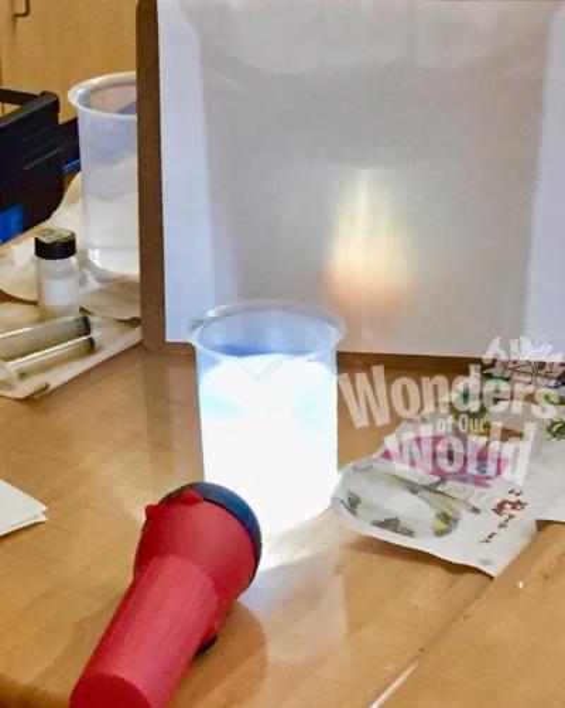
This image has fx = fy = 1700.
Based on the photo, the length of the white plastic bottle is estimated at seven centimetres.
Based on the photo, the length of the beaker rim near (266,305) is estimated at eleven centimetres.
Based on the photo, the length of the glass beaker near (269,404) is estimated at fifteen centimetres.
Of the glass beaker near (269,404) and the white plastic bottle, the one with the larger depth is the white plastic bottle.
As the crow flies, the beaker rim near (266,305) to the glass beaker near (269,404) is thirteen centimetres.
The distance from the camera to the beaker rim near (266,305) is one hundred twenty-two centimetres.
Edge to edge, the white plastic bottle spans three centimetres.
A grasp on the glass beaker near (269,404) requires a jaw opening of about nine centimetres.
